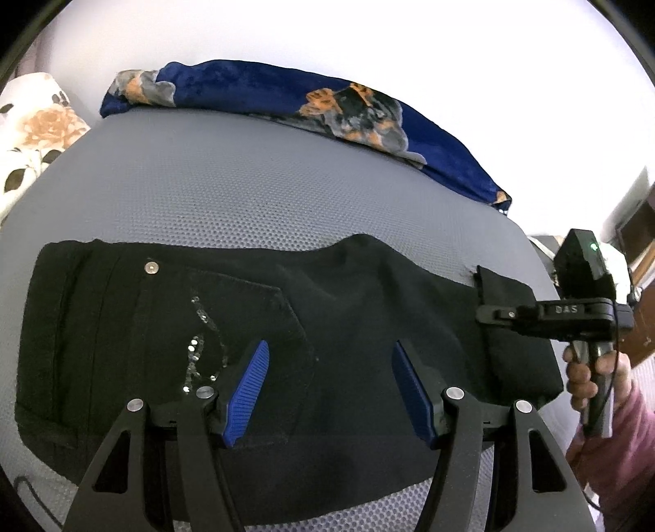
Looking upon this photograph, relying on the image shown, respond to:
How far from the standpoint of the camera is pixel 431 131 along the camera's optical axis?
0.438 m

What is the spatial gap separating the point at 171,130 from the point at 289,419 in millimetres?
421

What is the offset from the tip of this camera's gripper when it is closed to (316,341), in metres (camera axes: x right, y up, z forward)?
(-0.008, -0.013, 0.051)

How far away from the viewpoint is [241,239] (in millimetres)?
220

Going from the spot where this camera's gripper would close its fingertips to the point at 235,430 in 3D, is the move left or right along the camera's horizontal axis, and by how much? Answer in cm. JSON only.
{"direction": "left", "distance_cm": 2.9}

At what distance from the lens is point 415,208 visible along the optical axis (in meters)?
0.382

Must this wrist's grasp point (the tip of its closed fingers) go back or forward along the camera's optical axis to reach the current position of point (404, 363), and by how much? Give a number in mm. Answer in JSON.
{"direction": "back", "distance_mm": 33}

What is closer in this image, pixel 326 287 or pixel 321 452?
pixel 321 452

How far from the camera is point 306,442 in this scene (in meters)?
0.135

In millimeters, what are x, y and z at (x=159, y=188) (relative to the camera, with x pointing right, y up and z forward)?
(-184, 96, 219)

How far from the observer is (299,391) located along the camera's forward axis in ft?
0.510

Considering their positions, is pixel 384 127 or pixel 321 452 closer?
pixel 321 452

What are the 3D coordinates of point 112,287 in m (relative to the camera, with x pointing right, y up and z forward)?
(-0.160, -0.008, 0.136)

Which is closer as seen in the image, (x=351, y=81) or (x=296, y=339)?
(x=296, y=339)

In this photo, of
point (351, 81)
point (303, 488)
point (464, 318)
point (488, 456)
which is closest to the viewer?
point (303, 488)

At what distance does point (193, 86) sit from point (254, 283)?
40.3 cm

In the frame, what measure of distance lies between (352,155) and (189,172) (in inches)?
11.16

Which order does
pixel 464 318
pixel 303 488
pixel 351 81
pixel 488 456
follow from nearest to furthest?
pixel 303 488 < pixel 488 456 < pixel 464 318 < pixel 351 81

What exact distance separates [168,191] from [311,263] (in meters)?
0.176

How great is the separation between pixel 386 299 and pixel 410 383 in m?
0.146

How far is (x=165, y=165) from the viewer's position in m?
0.243

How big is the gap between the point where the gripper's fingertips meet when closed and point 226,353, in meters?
0.071

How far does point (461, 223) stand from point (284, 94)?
402mm

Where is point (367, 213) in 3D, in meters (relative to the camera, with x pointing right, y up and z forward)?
(0.051, 0.084, 0.322)

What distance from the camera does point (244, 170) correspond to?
0.936 ft

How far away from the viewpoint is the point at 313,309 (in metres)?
0.196

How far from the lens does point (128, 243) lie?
0.159m
